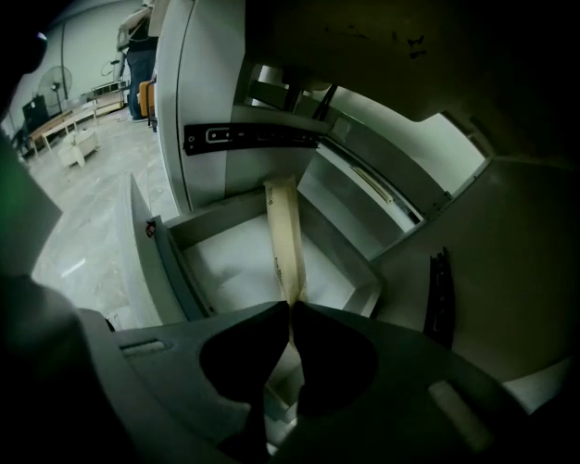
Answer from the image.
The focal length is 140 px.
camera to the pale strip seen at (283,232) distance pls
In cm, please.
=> It's about 13.0 cm away.
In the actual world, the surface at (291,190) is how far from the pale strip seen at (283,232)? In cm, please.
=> About 5.3 cm.
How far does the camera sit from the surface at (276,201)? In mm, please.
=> About 143 mm from the camera.
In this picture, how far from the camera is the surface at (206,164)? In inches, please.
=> 5.4 in.
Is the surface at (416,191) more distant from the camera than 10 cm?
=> yep
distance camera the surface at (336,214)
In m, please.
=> Looks like 0.440 m.
